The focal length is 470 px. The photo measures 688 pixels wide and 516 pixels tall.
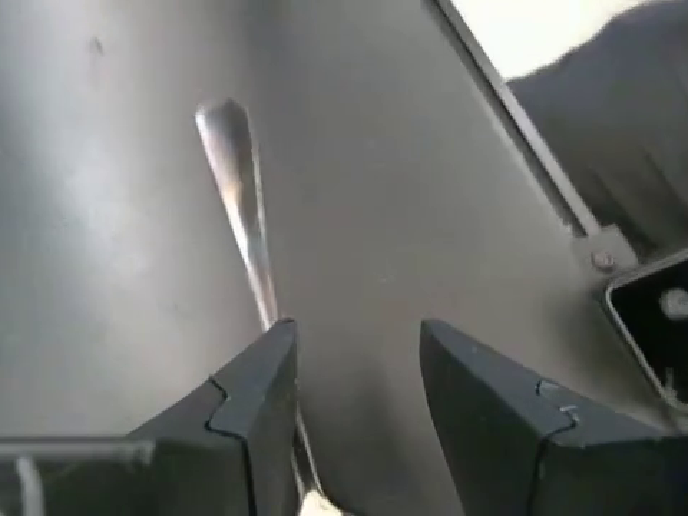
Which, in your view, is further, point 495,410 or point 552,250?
point 552,250

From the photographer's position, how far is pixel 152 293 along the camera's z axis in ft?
0.457

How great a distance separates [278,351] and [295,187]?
0.083 metres

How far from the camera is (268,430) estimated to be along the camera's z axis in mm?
72

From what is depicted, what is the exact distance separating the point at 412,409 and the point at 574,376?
0.171 feet

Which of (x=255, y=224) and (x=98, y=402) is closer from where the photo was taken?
(x=98, y=402)

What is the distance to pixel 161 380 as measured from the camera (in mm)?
131

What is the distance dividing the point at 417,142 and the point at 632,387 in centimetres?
10.5

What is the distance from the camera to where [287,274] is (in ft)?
0.477

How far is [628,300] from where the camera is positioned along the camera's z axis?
0.145 m

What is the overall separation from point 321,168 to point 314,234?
2.5 cm

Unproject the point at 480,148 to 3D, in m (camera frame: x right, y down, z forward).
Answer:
(0.049, -0.039, 0.170)

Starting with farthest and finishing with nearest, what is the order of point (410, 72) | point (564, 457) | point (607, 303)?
point (410, 72) → point (607, 303) → point (564, 457)

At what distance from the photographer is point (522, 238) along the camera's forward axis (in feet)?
0.523

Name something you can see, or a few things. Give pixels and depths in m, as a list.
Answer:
- silver spoon [234,171]: 0.155 m

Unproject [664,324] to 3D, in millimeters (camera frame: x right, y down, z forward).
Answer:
(93, 19, 138)

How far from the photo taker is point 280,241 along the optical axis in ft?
0.488

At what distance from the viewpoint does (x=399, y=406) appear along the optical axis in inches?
5.36
